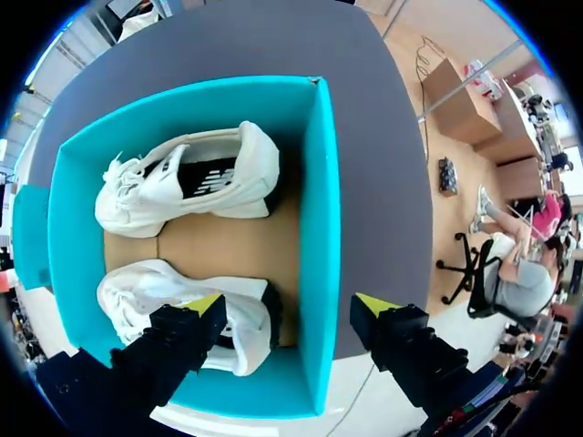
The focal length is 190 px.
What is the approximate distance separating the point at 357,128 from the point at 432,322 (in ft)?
5.231

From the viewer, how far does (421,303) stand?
269mm

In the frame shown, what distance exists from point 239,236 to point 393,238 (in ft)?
0.743

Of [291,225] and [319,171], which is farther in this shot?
[291,225]

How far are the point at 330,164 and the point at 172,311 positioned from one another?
122mm

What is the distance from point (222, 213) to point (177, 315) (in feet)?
0.580

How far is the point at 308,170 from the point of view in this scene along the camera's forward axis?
0.188 meters

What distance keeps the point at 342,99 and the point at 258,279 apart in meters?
0.313

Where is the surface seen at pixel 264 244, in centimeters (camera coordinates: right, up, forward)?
(-3.3, -2.8, 24.7)

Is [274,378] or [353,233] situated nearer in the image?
[274,378]

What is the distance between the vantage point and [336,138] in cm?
26.6

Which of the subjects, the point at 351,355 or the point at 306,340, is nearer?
the point at 306,340

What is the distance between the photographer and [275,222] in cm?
25.0

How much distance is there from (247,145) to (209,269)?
0.597 ft

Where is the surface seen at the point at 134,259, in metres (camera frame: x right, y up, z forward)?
(-0.251, -0.059, 0.232)

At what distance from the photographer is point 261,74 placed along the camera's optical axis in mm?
263

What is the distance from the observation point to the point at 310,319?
0.166 m

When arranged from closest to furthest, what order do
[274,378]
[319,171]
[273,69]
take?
[319,171]
[274,378]
[273,69]

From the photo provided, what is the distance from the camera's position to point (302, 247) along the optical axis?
23.2cm

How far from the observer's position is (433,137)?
3.652ft

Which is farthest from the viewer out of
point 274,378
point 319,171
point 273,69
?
point 273,69

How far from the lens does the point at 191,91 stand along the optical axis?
0.119m

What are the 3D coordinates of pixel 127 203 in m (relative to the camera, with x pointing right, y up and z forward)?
(-0.176, 0.021, 0.152)
